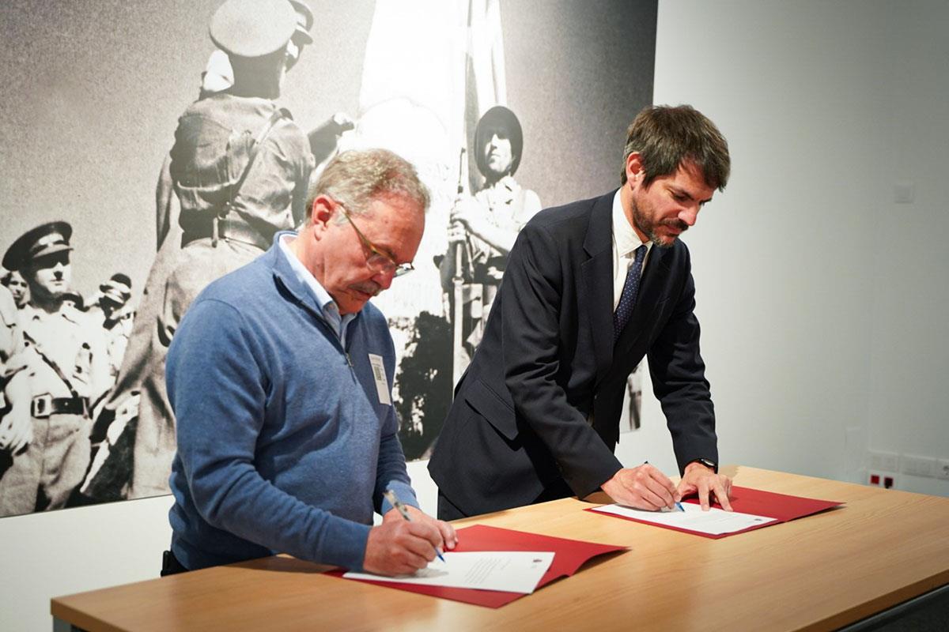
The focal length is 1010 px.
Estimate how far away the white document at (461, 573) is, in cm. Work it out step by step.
Edges: (344, 573), (546, 573)
Real size: about 33.9 cm
Apparent size = 546 - 344 = 202 px
Depth = focal length * real size / apparent size = 1010 * 33.9 / 202 = 169.5 cm
